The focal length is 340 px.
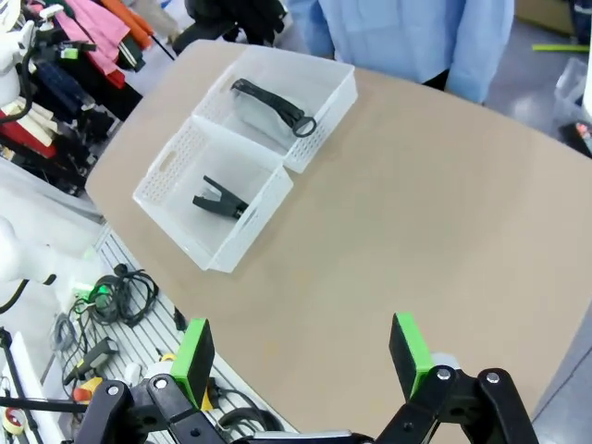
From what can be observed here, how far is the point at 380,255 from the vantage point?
1.579 feet

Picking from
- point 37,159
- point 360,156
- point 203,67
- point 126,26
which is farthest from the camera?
point 37,159

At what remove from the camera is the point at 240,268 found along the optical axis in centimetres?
57.1

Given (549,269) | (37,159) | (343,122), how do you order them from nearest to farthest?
(549,269), (343,122), (37,159)

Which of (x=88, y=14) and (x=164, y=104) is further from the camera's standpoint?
(x=88, y=14)

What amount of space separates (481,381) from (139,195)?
69.3cm

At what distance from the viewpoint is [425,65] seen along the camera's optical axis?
0.590 m

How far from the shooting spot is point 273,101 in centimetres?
55.5

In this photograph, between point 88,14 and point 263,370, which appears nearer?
point 263,370

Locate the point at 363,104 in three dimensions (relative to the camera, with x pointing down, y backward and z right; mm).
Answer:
(-230, -588, 123)

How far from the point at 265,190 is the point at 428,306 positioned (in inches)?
11.71

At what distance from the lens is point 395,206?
49.8 centimetres

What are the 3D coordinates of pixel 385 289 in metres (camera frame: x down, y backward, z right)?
(0.088, -0.461, 0.126)

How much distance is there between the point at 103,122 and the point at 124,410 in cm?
344.2

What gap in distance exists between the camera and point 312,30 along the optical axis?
670mm

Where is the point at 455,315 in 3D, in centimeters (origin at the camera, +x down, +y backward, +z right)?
(11.9, -40.8, 21.4)

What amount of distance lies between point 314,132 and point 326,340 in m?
0.327

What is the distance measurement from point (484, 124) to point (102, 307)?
3.366 ft

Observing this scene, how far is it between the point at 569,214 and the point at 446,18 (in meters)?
0.403

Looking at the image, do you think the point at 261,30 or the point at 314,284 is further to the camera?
the point at 261,30

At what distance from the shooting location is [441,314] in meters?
0.417

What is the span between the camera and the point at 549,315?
1.151ft

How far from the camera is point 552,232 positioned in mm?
383
